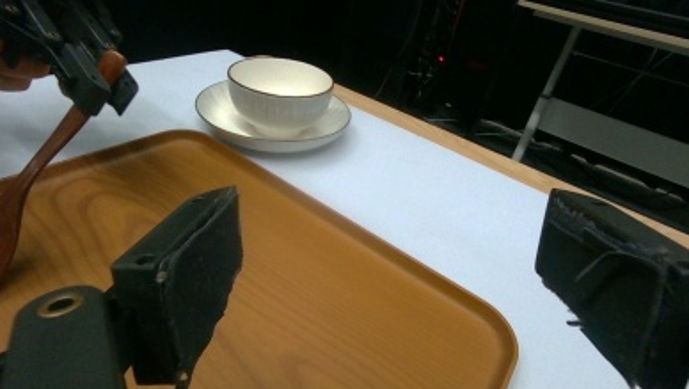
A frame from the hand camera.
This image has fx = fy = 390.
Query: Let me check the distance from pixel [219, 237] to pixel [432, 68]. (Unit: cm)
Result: 202.7 centimeters
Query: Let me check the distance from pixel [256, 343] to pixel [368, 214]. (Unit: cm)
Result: 16.6 centimeters
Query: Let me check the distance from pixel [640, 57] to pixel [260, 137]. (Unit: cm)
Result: 173.6 centimeters
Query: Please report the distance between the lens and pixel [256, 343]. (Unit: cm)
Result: 23.7 centimeters
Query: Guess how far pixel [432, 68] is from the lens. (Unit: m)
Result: 1.941 meters
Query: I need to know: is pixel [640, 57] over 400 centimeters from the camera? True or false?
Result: False
